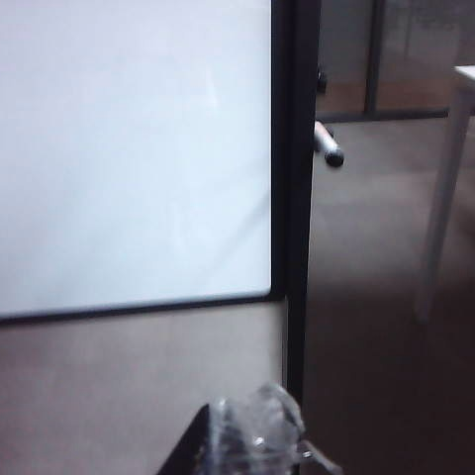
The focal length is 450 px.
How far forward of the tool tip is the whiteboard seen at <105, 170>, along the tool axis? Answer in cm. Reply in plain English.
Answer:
The axial distance from the jaws to the whiteboard seen at <105, 170> is 32.2cm.
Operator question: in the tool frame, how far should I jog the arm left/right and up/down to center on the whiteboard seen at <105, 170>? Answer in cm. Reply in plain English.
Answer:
To line the gripper up with the whiteboard seen at <105, 170> in its own frame, it should move 14.0cm left and 8.4cm down.
